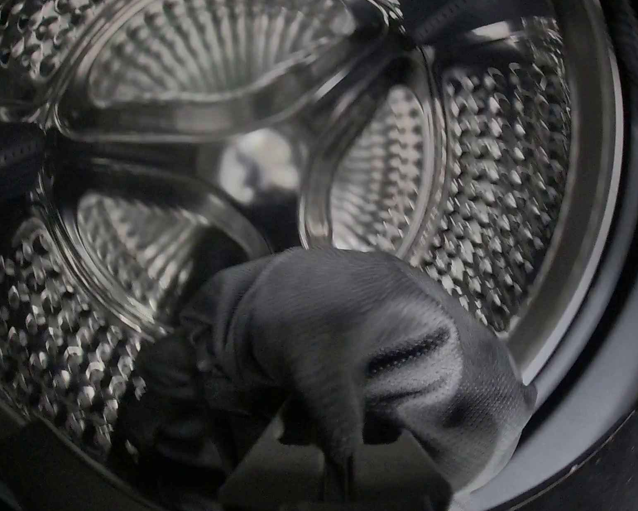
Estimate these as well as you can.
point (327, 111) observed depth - 17.9 cm
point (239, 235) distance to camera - 20.4 cm
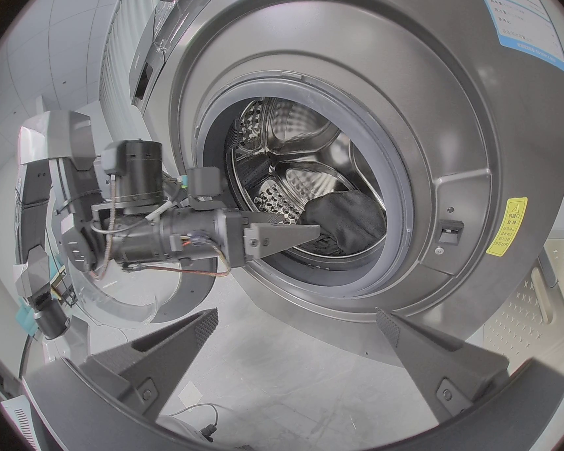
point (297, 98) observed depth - 11.3 cm
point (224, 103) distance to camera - 15.2 cm
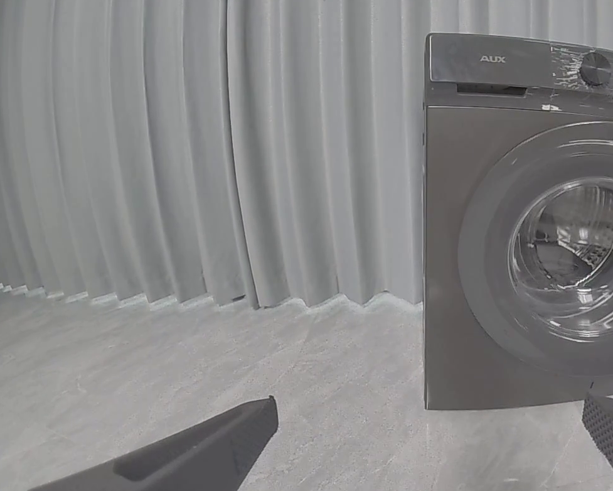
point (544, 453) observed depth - 52.0 cm
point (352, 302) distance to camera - 130.6 cm
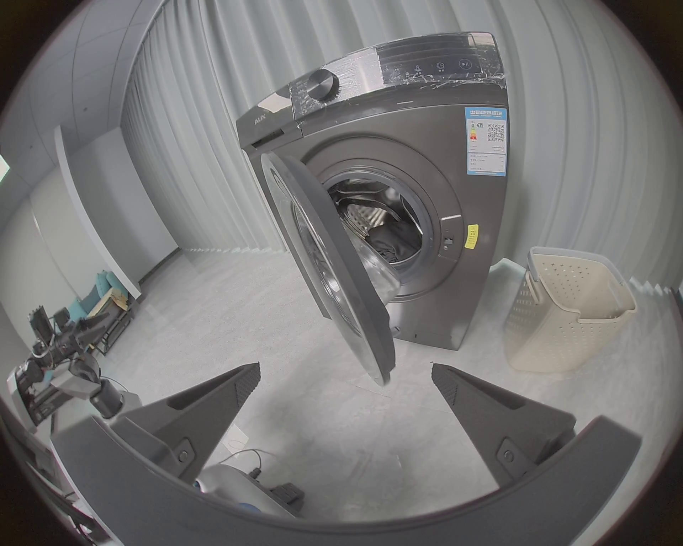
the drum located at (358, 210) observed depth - 74.2 cm
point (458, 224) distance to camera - 31.9 cm
